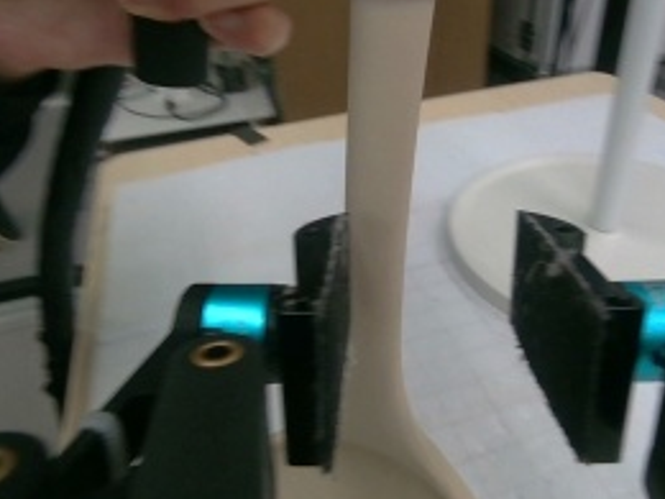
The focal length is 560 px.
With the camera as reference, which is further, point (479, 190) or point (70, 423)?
point (479, 190)

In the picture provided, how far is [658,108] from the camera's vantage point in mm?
565

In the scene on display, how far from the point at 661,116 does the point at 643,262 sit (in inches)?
11.87

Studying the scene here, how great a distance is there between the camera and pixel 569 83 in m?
0.614

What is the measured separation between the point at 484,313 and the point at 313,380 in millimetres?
263

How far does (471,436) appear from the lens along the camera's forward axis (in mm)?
259

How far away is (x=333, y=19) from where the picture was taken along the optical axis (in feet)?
5.244

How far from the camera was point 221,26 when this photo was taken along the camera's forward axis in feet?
0.559

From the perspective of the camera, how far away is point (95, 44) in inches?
7.26

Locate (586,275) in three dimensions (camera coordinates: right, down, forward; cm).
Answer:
(3.7, 0.4, 7.8)

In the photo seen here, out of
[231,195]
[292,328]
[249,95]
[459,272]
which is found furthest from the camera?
[249,95]

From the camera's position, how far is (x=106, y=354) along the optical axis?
0.328 metres

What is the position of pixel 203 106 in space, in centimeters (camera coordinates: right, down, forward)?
(-50.0, -56.1, 220.6)

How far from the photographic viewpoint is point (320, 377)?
7.9cm

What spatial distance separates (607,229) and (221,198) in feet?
0.961

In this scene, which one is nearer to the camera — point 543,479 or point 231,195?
point 543,479

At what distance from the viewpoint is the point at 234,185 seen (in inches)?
18.65

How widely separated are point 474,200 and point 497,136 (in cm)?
13.5

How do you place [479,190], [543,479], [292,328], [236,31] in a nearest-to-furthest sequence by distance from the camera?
[292,328], [236,31], [543,479], [479,190]

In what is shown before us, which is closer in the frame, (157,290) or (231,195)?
(157,290)

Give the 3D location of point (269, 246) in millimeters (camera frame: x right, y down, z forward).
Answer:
(-44, -2, 399)

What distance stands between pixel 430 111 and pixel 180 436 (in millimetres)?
564

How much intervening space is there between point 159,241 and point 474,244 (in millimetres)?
225
